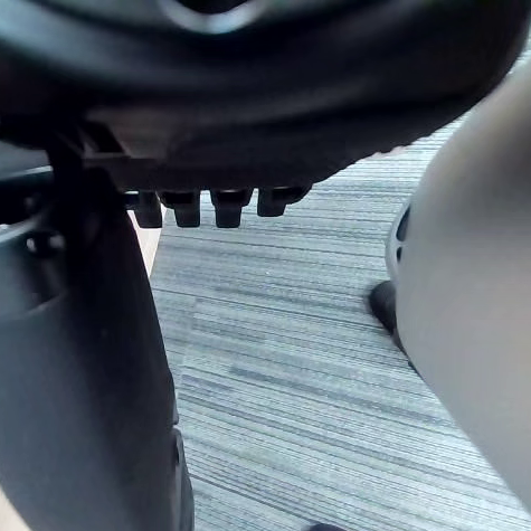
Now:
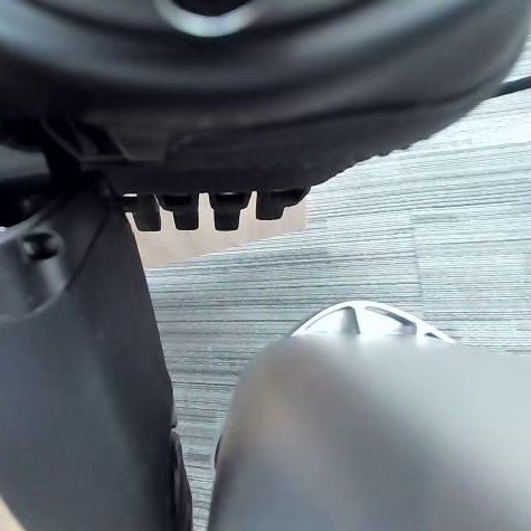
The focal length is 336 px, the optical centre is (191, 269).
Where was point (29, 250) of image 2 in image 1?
on the gripper
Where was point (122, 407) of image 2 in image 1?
on the gripper
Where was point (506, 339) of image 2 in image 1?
out of view
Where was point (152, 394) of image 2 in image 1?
on the gripper
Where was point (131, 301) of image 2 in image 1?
on the gripper
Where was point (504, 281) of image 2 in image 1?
out of view
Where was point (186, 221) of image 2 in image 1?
on the gripper
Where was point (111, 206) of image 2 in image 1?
on the gripper
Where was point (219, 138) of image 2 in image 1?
on the gripper
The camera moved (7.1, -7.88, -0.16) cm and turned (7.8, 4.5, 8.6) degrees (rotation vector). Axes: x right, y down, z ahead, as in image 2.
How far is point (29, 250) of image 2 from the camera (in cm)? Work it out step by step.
In image 1: it moves with the camera, so can't triangulate
Depth ≈ 4.7 cm
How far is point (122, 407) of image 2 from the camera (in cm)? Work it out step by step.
In image 1: it moves with the camera, so can't triangulate
Depth ≈ 5.9 cm
